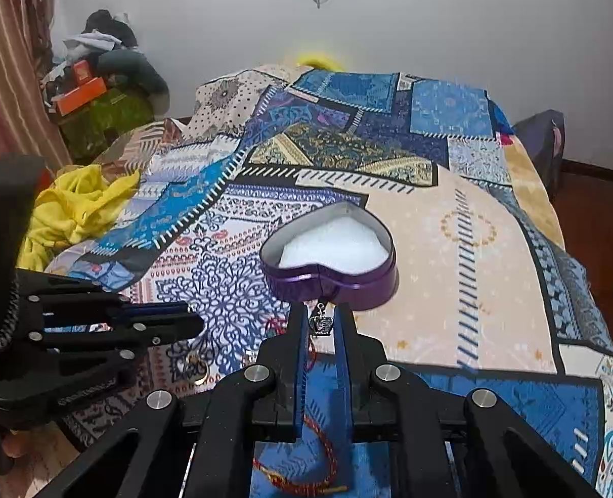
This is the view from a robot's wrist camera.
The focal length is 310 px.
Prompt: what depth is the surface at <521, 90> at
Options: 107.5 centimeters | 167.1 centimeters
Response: 107.5 centimeters

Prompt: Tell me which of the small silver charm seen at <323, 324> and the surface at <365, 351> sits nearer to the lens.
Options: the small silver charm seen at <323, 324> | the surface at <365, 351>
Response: the surface at <365, 351>

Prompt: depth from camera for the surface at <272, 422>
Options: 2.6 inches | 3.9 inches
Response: 2.6 inches

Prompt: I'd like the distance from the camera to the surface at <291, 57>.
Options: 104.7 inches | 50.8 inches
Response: 50.8 inches

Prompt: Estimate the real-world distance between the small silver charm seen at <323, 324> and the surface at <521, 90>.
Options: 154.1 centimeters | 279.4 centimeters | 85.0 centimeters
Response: 154.1 centimeters

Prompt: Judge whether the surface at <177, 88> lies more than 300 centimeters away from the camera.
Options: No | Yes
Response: No

